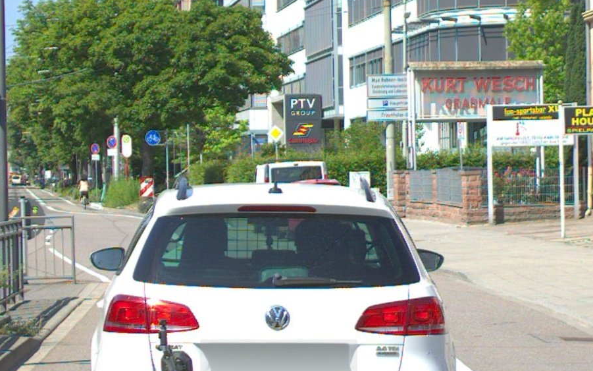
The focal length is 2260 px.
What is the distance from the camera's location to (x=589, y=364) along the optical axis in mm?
17245

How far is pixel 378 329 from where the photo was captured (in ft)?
31.5

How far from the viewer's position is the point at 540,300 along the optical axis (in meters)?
25.9

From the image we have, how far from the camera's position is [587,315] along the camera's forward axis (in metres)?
23.5

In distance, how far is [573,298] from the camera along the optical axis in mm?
25210

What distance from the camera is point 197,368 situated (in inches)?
378

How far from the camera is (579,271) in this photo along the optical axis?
101 ft

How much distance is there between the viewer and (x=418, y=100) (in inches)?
2929

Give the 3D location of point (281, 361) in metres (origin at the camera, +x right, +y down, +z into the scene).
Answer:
(-0.06, 0.75, 9.68)

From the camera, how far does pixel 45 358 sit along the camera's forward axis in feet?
57.4
